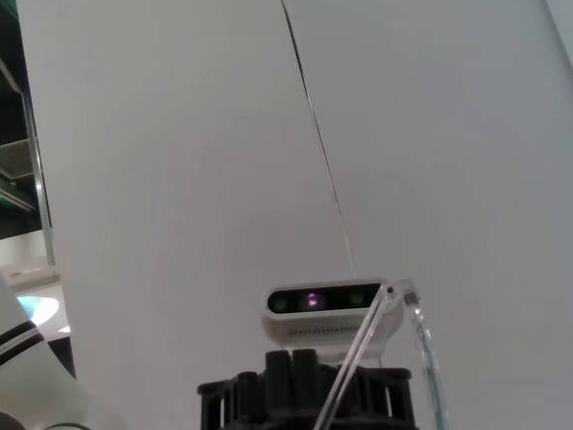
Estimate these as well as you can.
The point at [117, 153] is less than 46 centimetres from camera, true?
No.
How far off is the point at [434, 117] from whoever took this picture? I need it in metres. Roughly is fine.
The point at [434, 117] is at a depth of 0.76 metres.
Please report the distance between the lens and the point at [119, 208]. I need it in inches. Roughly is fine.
The estimated depth of the point at [119, 208] from the camera is 30 inches.
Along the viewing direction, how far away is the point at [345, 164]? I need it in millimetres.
The z-distance from the camera to the point at [345, 164] is 760 millimetres.
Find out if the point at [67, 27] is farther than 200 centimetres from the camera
No.
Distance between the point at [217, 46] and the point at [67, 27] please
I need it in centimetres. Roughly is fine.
A string stretched from the point at [217, 46] to the point at [67, 27] would measure 20 centimetres.
